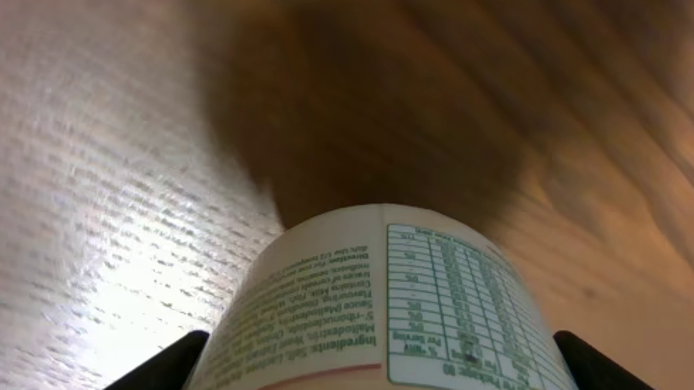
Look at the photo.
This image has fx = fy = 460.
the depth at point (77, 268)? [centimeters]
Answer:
approx. 12.4 cm
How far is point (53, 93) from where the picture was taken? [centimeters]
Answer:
approx. 10.6 cm
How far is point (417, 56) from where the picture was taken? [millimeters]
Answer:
approx. 114 mm
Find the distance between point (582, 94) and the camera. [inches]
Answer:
approx. 4.9 in
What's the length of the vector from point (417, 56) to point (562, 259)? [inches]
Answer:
approx. 3.3 in
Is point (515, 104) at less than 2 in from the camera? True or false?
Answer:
false
